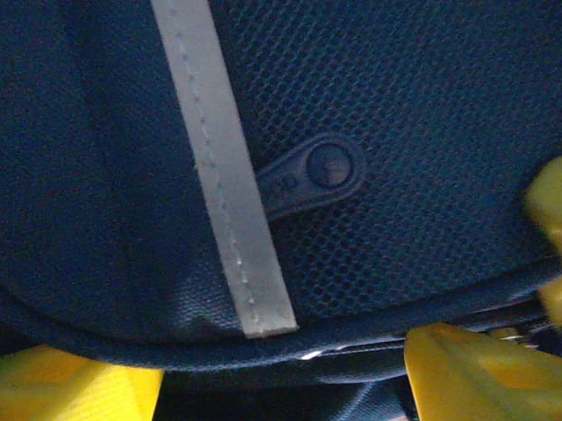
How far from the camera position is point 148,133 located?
69mm

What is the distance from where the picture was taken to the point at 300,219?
0.071 meters

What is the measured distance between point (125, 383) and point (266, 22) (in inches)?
3.06

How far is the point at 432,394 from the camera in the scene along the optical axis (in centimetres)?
7.8

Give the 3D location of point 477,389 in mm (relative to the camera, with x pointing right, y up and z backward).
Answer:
(34, -31, -60)

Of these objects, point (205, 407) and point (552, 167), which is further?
point (205, 407)

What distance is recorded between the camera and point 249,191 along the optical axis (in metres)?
0.069

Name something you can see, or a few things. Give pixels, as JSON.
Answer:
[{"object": "open-weave mesh", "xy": [425, 101]}]

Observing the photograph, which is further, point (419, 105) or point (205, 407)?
point (205, 407)

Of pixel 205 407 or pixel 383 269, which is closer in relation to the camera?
pixel 383 269

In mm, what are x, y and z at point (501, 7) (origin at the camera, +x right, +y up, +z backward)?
(45, 42, -71)

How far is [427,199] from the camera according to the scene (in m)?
0.075

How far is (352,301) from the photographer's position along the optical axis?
0.242 ft

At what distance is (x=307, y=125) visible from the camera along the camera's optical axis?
0.069 m

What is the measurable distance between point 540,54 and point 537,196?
0.030 metres

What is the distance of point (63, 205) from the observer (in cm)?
7.0

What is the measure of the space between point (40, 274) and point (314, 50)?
0.229 ft

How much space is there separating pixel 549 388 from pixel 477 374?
0.012 m
